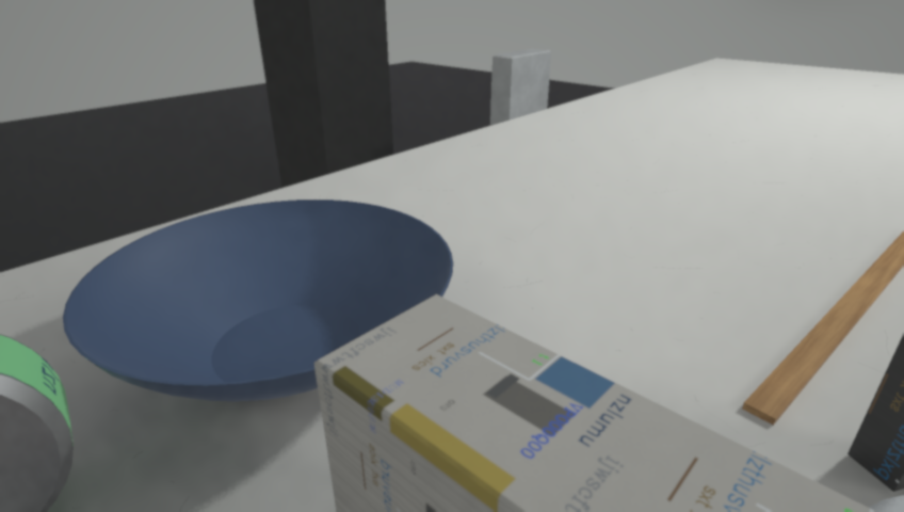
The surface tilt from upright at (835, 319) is 90 degrees.
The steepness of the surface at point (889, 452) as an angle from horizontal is 90 degrees.
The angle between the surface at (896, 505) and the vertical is 90 degrees.
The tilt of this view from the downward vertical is 63 degrees.
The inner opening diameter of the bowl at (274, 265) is 18 cm.
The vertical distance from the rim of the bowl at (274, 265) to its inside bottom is 5 cm.
